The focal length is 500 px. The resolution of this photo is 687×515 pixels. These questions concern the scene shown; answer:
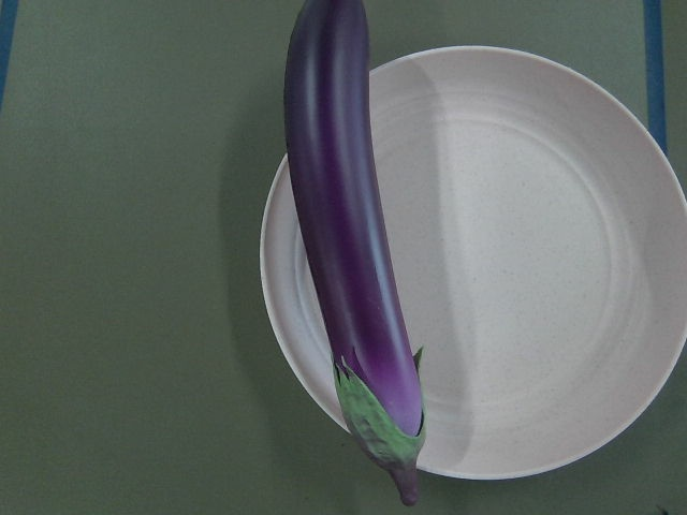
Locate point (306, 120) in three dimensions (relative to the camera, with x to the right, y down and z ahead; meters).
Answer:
(-0.017, -0.064, 0.230)

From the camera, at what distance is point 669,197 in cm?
26.9

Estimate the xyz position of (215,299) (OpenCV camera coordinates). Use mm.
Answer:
(-74, 23, 288)

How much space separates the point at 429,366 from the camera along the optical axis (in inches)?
10.89

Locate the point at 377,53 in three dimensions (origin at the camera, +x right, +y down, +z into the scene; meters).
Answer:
(0.021, -0.127, 0.306)

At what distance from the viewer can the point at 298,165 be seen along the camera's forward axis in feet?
0.761

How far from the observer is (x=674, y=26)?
308mm

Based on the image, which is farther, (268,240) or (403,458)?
(268,240)

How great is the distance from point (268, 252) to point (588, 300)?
0.594 feet

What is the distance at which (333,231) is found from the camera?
0.225 meters

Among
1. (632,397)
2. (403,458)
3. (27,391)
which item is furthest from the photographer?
(27,391)

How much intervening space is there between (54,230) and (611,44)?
1.166 ft

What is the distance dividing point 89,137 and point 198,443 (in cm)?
19.2

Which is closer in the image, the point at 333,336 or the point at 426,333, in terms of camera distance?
the point at 333,336

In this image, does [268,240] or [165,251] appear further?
[165,251]

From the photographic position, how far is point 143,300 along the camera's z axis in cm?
28.8

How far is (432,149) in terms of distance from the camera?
0.960 ft

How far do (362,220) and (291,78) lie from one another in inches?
3.05

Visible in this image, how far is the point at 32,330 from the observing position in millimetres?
286

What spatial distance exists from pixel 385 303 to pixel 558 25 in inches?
8.55

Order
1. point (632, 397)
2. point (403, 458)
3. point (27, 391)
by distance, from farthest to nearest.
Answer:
point (27, 391) > point (632, 397) > point (403, 458)

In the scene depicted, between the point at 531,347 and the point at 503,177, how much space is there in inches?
3.87

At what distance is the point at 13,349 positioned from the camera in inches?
11.23
